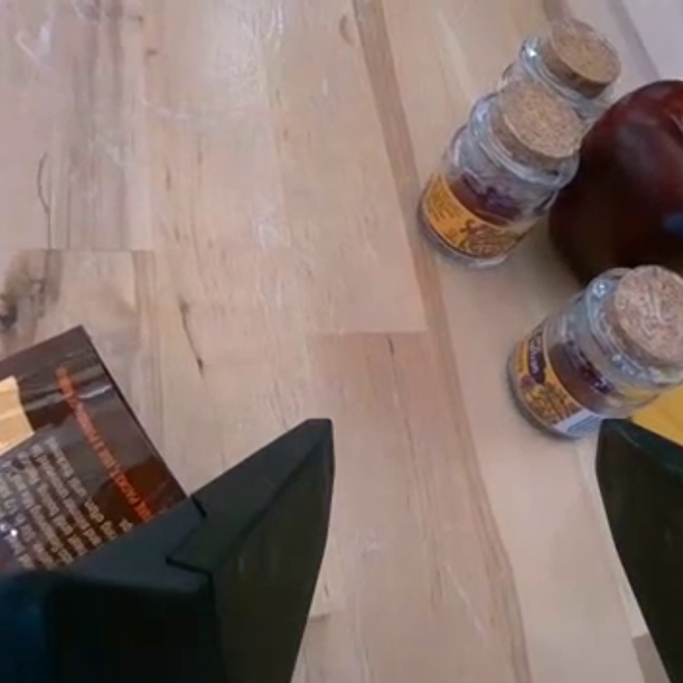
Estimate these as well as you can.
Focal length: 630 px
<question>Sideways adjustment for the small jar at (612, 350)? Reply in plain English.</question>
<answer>Seen from the wrist camera, the small jar at (612, 350) is offset from the fingertips by 4.6 centimeters right.</answer>
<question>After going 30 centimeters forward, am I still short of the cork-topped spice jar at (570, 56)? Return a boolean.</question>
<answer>false</answer>
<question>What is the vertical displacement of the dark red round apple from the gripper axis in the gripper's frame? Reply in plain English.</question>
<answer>For the arm to point straight at the dark red round apple, its up/down shift in the gripper's own frame is 2.8 centimeters up.</answer>
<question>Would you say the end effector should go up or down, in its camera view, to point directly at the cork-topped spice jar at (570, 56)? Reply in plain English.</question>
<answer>In the camera picture, the jaws need to travel toward the cork-topped spice jar at (570, 56) by going up.</answer>
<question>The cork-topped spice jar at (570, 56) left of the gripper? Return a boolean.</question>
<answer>false</answer>
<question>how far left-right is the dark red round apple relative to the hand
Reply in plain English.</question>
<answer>Relative to the jaws, the side-to-side position of the dark red round apple is 6.9 centimeters right.</answer>
